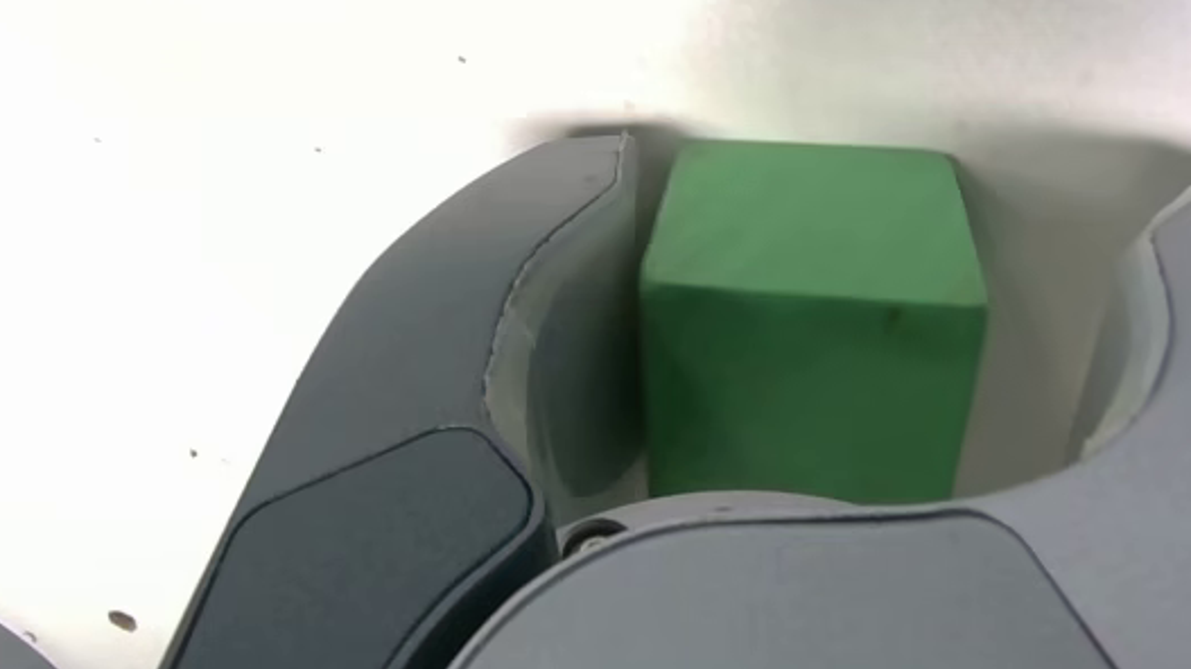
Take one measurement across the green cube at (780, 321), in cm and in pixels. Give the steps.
Physical span ≈ 4.0 cm
Opposite edges: (641, 317), (984, 328)
Span in pixels = sqrt((984 - 641)^2 + (328 - 317)^2) = 343 px
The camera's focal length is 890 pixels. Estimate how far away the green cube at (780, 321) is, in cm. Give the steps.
Depth = focal length * physical span / span in pixels = 890 * 4.0 / 343 = 10.4 cm
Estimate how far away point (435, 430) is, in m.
0.075
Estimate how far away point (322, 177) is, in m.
0.155
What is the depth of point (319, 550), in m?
0.066
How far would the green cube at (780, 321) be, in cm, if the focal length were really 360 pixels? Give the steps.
Depth = focal length * physical span / span in pixels = 360 * 4.0 / 343 = 4.2 cm
